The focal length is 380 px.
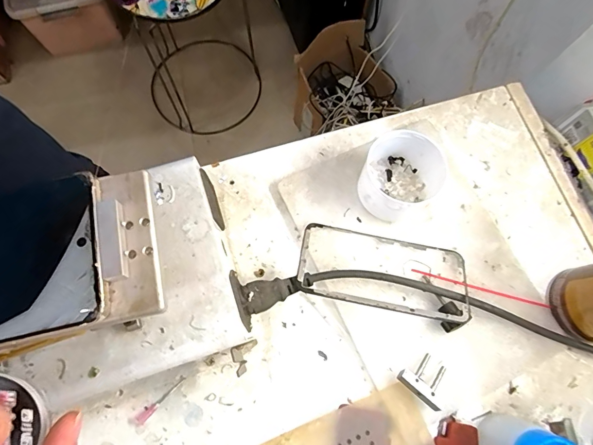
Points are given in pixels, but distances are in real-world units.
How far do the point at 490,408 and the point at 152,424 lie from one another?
27.1cm

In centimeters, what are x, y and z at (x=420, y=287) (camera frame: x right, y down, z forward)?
(10.3, 5.5, 31.6)

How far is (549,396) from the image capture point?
0.310 meters

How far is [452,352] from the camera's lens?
30.9 centimetres

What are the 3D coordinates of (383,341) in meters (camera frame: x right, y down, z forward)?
(0.072, 0.099, 0.313)

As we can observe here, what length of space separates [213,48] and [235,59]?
8.4cm

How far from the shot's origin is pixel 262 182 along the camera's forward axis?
1.173ft

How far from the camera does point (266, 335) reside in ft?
1.044

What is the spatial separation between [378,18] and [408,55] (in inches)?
7.59

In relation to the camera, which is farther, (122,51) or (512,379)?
(122,51)

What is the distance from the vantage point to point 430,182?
0.346 m

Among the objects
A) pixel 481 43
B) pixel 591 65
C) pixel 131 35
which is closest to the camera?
pixel 591 65

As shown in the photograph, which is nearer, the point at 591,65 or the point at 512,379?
the point at 512,379

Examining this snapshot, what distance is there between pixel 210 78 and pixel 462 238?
3.696 feet

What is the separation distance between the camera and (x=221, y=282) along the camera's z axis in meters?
0.248

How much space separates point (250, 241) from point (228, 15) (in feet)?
3.809

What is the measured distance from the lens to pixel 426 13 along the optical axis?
0.866m

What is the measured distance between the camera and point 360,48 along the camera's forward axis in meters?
1.064

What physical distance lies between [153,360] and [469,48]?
0.783m

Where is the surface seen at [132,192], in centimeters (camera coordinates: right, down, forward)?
(-8.4, -1.5, 19.3)

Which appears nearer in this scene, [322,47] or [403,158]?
[403,158]

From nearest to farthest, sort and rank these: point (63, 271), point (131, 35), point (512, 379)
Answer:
point (63, 271), point (512, 379), point (131, 35)

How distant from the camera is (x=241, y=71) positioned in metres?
1.248
